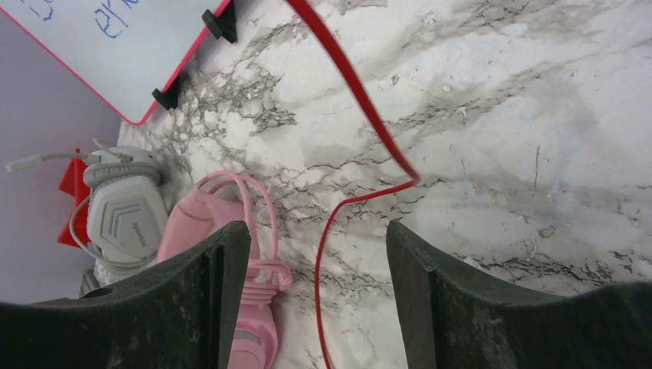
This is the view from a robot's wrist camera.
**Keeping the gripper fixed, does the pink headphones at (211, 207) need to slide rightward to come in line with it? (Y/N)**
Y

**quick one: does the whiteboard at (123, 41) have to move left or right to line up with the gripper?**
Right

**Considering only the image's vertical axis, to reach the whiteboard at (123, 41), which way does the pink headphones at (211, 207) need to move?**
Up

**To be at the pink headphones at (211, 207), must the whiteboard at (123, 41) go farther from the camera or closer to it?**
Closer

